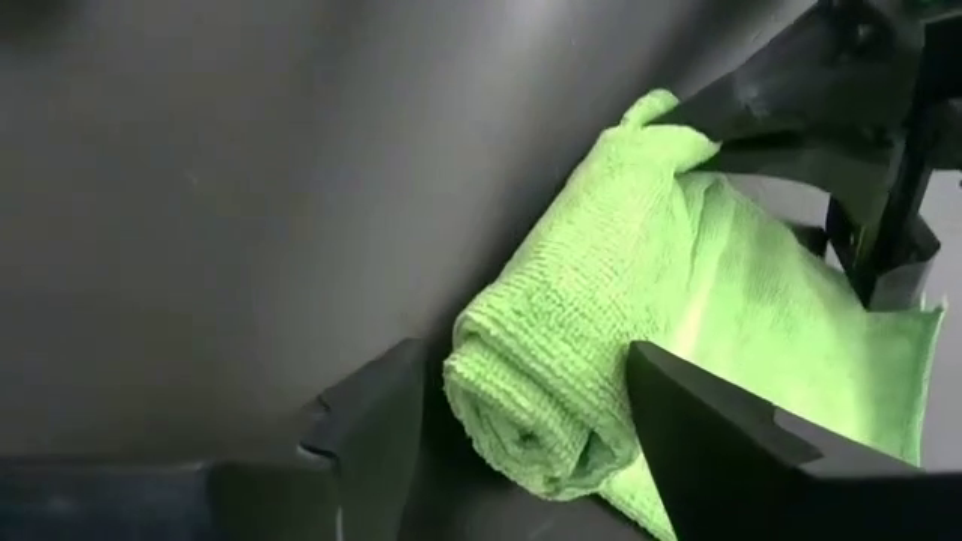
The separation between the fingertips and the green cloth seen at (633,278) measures 3.2 centimeters.
